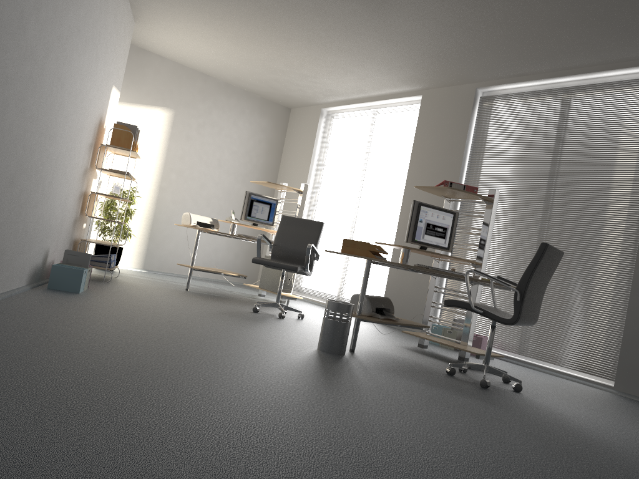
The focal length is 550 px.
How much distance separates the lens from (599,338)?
4.98 m

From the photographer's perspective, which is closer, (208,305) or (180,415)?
(180,415)

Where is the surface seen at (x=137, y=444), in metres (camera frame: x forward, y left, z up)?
(1.67, 0.55, -0.62)

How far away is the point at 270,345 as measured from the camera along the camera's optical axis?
380 centimetres

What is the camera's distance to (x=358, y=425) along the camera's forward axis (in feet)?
7.61

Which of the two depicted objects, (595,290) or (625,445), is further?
(595,290)

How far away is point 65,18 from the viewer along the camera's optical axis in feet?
12.6

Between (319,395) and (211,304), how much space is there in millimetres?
3039

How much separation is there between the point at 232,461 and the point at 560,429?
2.05 metres

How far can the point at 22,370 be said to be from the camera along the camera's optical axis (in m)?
2.17

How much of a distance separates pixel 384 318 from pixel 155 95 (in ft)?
16.7

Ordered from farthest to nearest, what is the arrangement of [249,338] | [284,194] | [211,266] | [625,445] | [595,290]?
[211,266] > [284,194] > [595,290] > [249,338] > [625,445]

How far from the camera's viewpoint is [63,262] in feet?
15.6

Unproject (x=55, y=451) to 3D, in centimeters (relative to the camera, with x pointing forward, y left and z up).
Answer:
(151, 72, -58)

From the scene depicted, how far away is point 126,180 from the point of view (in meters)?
7.53

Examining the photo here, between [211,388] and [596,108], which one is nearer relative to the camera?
[211,388]

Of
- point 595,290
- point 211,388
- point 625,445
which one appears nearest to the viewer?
point 211,388

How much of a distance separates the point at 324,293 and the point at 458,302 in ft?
13.1

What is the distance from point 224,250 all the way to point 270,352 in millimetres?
5216

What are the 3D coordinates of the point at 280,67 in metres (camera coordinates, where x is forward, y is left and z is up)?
(7.17, 0.51, 2.23)

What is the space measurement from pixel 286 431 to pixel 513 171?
4.66 metres

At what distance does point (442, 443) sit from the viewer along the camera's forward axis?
2283 millimetres

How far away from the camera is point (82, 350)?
268 centimetres
